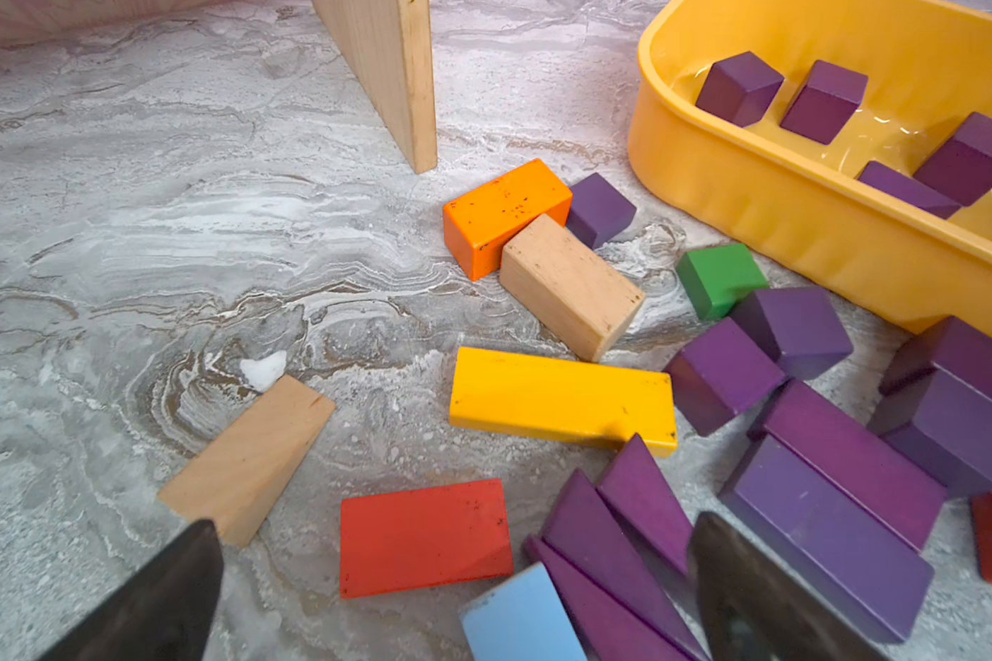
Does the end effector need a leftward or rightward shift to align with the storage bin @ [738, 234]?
My answer: right.

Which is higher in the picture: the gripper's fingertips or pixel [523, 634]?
The gripper's fingertips are higher in the picture.

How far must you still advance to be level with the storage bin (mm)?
160 mm forward.

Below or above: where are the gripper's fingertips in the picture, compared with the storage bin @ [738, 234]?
The gripper's fingertips appear below the storage bin @ [738, 234] in the picture.

